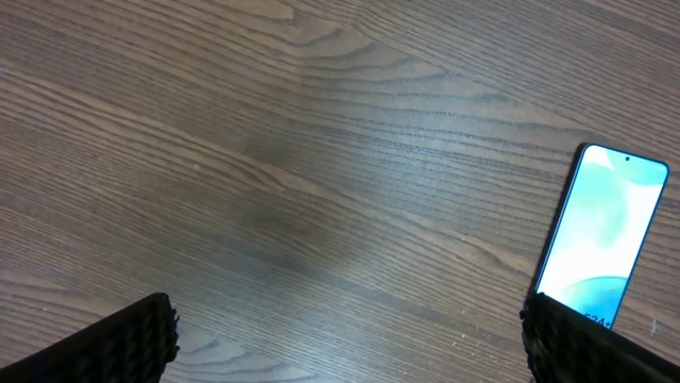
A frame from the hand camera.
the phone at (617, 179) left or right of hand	right
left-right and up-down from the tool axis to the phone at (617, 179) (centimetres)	22.9 right, 4.3 down
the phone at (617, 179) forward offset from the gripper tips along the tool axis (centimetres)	18.8
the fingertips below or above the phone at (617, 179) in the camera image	below
